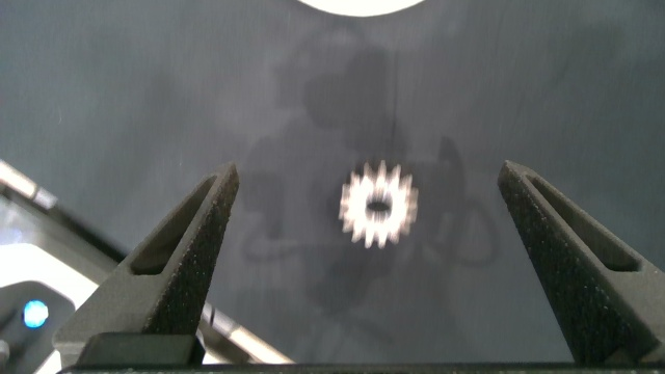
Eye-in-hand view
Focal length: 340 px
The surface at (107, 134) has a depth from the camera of 19.6 centimeters.
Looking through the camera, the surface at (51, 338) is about 29.2 centimeters away.
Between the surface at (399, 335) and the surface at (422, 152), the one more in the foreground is the surface at (422, 152).
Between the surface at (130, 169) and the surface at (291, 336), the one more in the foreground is the surface at (130, 169).
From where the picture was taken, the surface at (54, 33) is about 17.9 centimeters away.
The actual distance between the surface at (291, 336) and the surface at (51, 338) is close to 22.3 centimeters.
